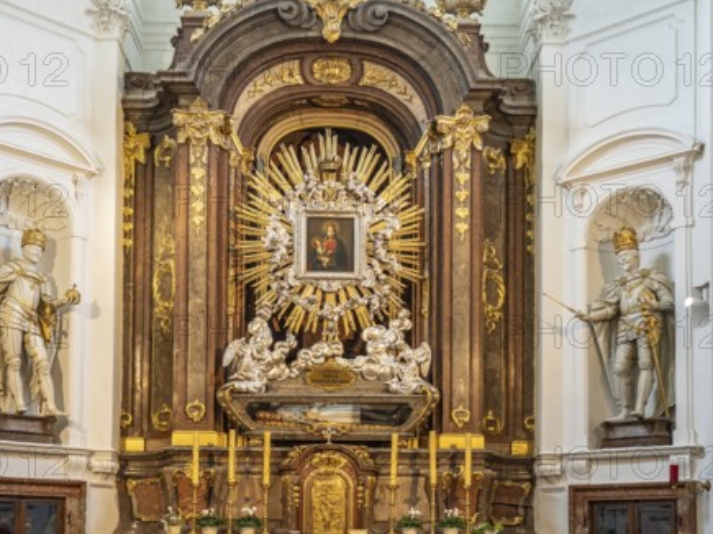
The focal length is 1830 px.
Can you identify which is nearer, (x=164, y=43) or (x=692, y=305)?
(x=692, y=305)

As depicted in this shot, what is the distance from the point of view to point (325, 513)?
21.3 meters

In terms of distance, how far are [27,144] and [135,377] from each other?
3.25 metres

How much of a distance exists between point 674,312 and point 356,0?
18.1 feet

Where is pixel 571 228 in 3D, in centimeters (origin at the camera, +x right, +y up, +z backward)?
(264, 47, -2249)

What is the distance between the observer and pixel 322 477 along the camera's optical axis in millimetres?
21355

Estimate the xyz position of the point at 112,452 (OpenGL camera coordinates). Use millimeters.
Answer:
(-2955, -2251, -22101)

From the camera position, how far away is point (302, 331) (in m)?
23.0

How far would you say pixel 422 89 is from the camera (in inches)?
909

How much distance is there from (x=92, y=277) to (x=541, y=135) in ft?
19.2

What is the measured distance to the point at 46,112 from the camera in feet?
72.1

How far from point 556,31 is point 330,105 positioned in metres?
3.13

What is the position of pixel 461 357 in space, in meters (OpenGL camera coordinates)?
(1.27, -1.10, -22.11)

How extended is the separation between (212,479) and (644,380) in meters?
5.20

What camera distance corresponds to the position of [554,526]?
21.9 metres

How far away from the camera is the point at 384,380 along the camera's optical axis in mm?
22196

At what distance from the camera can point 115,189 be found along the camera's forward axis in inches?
890

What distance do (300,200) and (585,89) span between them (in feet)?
12.5

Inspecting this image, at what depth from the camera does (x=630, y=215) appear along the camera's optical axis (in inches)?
883
